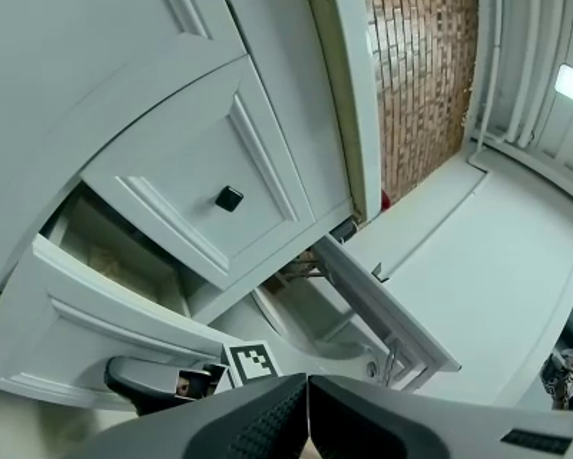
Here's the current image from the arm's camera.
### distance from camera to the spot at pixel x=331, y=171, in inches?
About 14.5 in.

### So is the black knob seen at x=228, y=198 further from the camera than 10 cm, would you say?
Yep.

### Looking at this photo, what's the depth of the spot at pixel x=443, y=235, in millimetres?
About 1143 mm.

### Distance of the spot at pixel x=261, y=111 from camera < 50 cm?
Yep.

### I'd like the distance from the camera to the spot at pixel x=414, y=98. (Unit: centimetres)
About 98.2 cm.

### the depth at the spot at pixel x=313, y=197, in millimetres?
About 380 mm.

